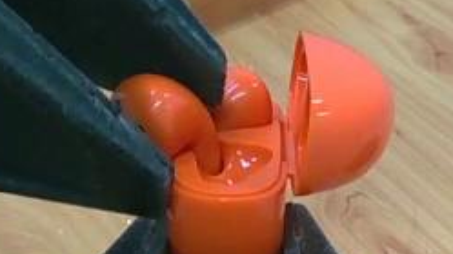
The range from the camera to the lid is 11.3 cm.
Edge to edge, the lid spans 1.8 cm.
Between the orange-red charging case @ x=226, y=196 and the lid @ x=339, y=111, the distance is 2.3 cm.
